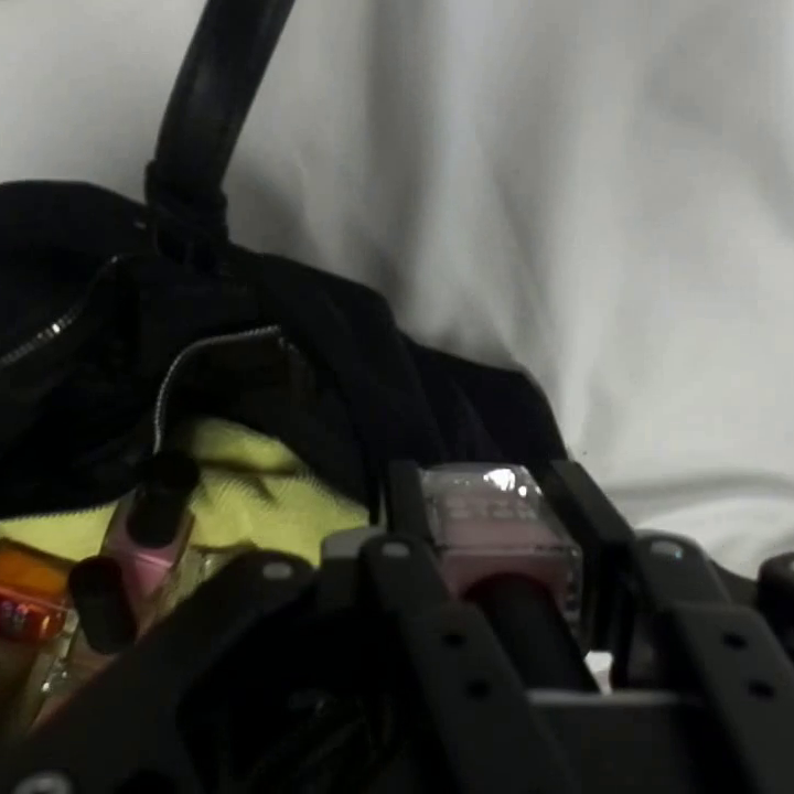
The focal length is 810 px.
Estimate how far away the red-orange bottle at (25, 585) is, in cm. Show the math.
True span ≈ 3.3 cm
Endpoints: (6, 638), (37, 553)
Span in the image = sqrt((37 - 6)^2 + (638 - 553)^2) = 90 px
Distance = focal length * true span / span in the image = 810 * 3.3 / 90 = 29.7 cm
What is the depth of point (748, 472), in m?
0.322
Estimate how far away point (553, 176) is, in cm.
27.8
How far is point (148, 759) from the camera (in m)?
0.085
